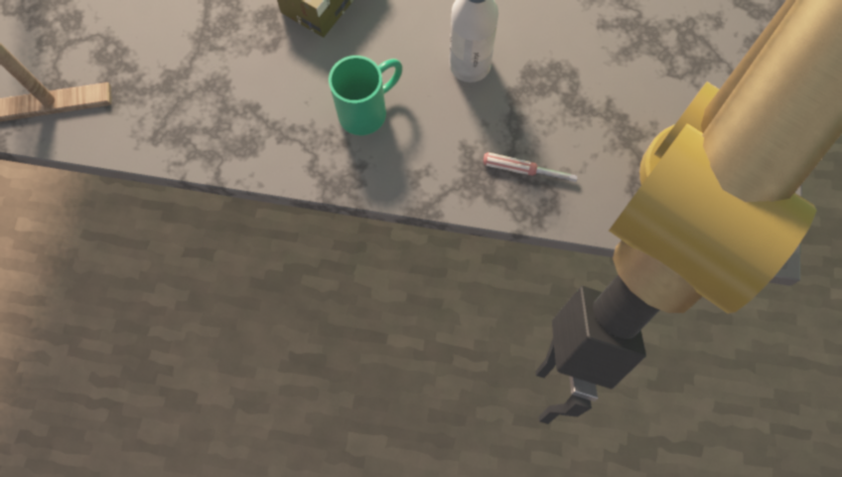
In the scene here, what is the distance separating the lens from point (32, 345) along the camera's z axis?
172.0cm

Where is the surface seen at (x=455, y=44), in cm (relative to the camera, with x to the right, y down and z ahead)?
(4.3, -24.5, 93.0)

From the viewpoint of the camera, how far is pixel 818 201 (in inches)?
71.08

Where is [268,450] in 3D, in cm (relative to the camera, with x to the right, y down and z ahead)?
(-33.9, 47.2, 164.1)

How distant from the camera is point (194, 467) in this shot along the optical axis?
163.2cm

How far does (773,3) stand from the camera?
3.377ft

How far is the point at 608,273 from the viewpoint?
5.760 ft

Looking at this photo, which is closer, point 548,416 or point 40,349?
point 548,416

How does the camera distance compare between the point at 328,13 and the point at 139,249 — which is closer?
the point at 328,13

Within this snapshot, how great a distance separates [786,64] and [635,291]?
0.644 ft

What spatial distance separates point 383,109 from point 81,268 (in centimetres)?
114.9

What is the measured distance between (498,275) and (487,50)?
0.894 metres

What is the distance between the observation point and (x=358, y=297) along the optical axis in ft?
5.726

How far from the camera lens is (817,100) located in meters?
0.482

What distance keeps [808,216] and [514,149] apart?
0.484m

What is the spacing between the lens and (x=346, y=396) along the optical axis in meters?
1.676

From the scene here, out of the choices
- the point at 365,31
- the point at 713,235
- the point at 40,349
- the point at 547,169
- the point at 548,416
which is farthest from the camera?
the point at 40,349
